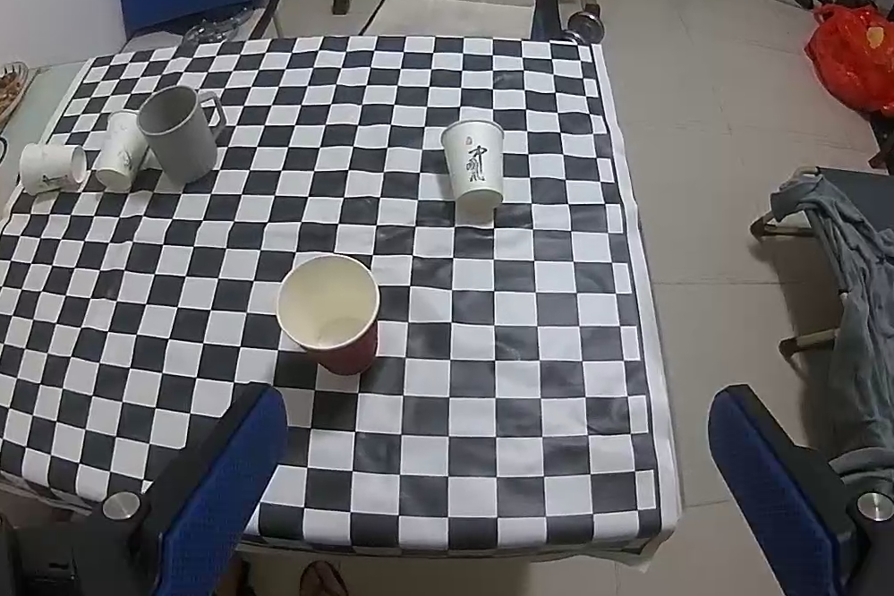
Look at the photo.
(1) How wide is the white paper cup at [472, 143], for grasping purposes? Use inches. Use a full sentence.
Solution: Measured across, the white paper cup at [472, 143] comes to 2.5 in.
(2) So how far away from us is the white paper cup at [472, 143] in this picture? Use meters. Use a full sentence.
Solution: The camera sees the white paper cup at [472, 143] at a depth of 0.631 m.
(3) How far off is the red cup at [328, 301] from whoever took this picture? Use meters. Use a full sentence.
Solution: The depth of the red cup at [328, 301] is 0.483 m.
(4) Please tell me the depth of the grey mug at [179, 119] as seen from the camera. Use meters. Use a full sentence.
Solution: The camera is separated from the grey mug at [179, 119] by 0.624 m.
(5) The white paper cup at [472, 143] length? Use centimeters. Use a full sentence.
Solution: The object referred to as the white paper cup at [472, 143] is roughly 11.0 cm long.
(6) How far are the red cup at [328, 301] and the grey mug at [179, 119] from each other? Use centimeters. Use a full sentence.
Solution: Measured point to point, the red cup at [328, 301] and the grey mug at [179, 119] are 36.4 cm apart.
